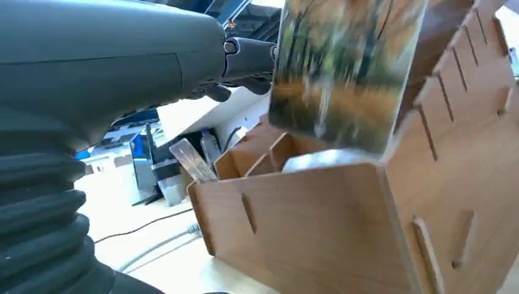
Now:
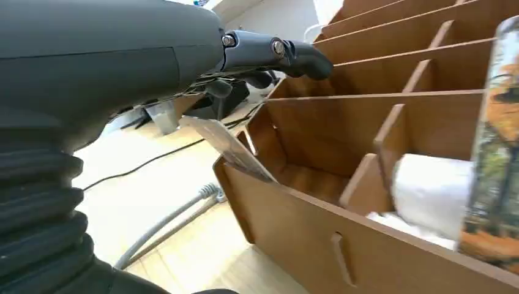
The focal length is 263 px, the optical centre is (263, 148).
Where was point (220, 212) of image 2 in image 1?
[199, 242]
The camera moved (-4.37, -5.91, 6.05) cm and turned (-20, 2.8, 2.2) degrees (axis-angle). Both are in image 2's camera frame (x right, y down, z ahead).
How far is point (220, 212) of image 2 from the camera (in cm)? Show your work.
In image 1: (199, 242)
Lens distortion: small
With the camera's turn undone = (199, 242) rotated by (20, -2.8, -2.2) degrees = (191, 149)
Disparity in y = 149 - 212 = -63 px
Pixels from centre = 149 - 148 = 1 px
Depth = (focal length * move down - pixels from centre * move ahead) / disparity = (263 * (-5.91) - 1 * 6.05) / (-63) = (-1554.33 - 6.05) / (-63) = -1560.38 / (-63) = 24.8 cm
